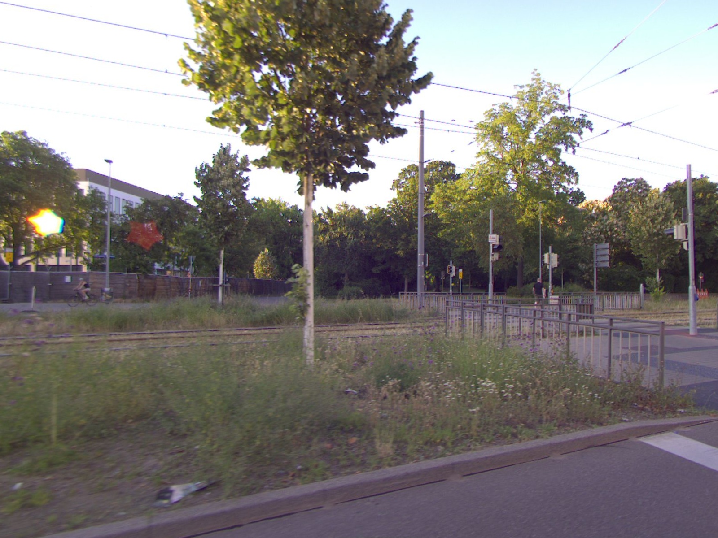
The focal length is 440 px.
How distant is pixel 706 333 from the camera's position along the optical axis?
39.3 feet

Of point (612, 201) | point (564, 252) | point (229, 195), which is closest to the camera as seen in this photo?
point (229, 195)

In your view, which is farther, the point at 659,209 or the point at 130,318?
the point at 659,209

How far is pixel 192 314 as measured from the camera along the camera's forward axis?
1440 cm

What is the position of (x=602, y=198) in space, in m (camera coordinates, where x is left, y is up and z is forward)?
(-25.87, 7.17, 45.61)

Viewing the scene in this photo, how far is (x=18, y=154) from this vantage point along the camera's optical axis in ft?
171

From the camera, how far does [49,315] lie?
14.9 m

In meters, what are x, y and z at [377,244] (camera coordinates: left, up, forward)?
(-1.92, 2.42, 45.50)

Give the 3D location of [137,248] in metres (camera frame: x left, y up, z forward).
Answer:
(17.21, 1.56, 35.34)

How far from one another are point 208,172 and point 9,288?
82.3ft

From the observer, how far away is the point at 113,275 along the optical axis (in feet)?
111

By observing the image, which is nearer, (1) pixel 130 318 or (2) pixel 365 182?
(2) pixel 365 182

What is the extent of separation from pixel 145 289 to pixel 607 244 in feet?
152

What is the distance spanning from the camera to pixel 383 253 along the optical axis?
144 ft

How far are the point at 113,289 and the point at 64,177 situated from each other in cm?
3007

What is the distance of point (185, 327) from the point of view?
13855mm

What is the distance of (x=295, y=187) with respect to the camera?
6.37 meters

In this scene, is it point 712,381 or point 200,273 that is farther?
point 200,273

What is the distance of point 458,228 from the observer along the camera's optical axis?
4385cm

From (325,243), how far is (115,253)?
61.0ft

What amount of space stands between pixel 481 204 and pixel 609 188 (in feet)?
45.8

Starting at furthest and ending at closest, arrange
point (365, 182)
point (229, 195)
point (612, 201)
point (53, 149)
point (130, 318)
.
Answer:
point (53, 149), point (612, 201), point (229, 195), point (130, 318), point (365, 182)

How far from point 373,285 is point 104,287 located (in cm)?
2606
